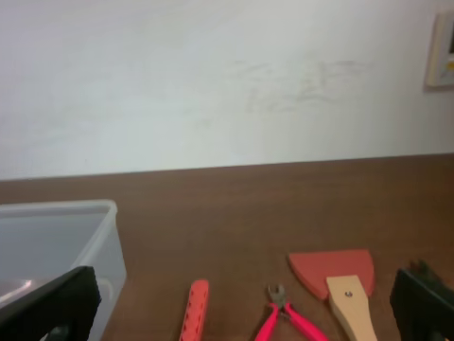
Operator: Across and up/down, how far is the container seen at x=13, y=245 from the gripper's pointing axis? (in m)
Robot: left: 0.274 m / down: 0.163 m
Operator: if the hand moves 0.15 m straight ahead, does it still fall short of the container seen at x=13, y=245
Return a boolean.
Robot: true
